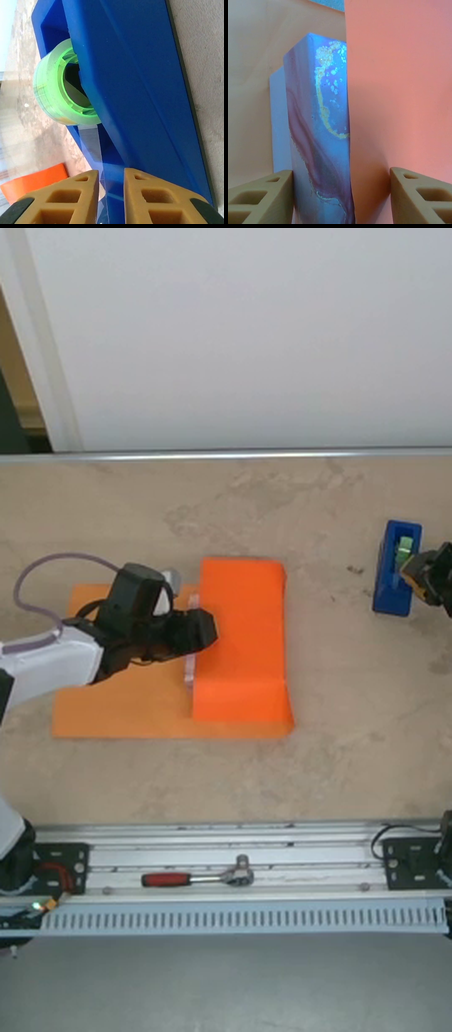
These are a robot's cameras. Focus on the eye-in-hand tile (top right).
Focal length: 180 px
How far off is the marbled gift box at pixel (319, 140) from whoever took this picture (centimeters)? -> 7.1 cm
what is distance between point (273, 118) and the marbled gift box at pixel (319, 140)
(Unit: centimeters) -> 6.5 cm
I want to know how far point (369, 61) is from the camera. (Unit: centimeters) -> 9.1 cm
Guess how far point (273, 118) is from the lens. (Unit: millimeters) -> 124 mm
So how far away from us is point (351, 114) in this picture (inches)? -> 3.2 in
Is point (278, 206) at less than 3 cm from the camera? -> Nope
